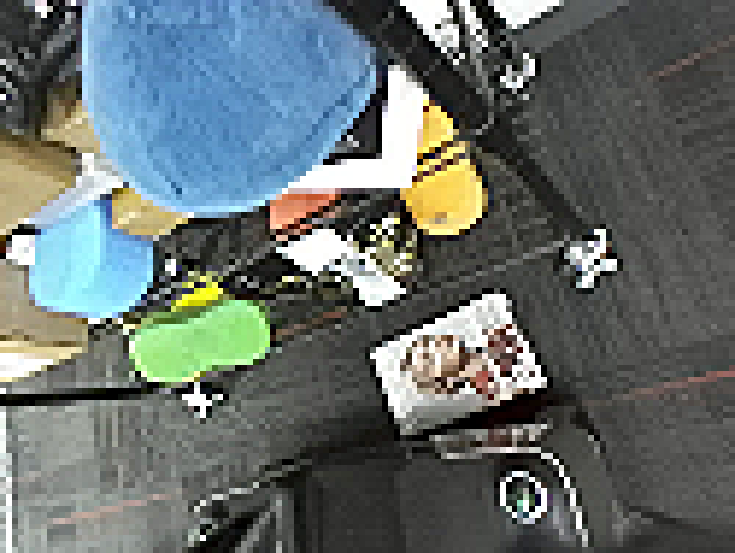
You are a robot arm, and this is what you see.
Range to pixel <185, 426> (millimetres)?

The camera is 1306 millimetres from pixel <185, 426>.

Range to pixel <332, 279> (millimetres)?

The camera is 737 millimetres from pixel <332, 279>.

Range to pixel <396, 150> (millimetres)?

The camera is 326 millimetres from pixel <396, 150>.

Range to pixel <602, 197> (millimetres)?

The camera is 862 millimetres from pixel <602, 197>.

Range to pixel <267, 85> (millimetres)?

The camera is 248 millimetres from pixel <267, 85>.

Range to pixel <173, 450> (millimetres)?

The camera is 1317 millimetres from pixel <173, 450>.

